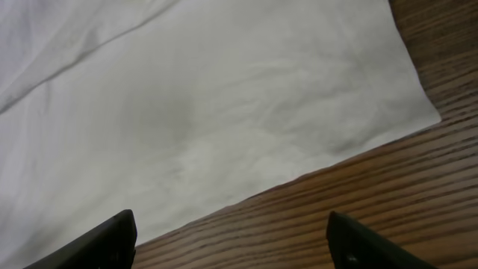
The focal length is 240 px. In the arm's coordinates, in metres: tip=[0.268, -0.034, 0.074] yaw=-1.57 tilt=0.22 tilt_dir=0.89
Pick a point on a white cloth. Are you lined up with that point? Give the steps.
White cloth: pixel (226, 93)
Spot straight below the gripper: (257, 148)
Offset right in the image ≈ -0.022 m
Offset up in the image ≈ 0.039 m
Image right, in the arm's axes = (cos(yaw), sin(yaw)) = (cos(-1.57), sin(-1.57)) = (0.001, -1.000)
Image up, in the arm's axes = (-sin(yaw), cos(yaw)) = (1.000, 0.001)
Move = offset right × image right + offset up × image up = -0.022 × (0.001, -1.000) + 0.039 × (1.000, 0.001) = (0.039, 0.022) m
New position = tip + move = (0.268, -0.034) + (0.039, 0.022) = (0.307, -0.012) m
Distance to move = √(0.039² + 0.022²) = 0.045 m
Lined up (within 0.02 m)? 0.045 ≥ 0.02, so no
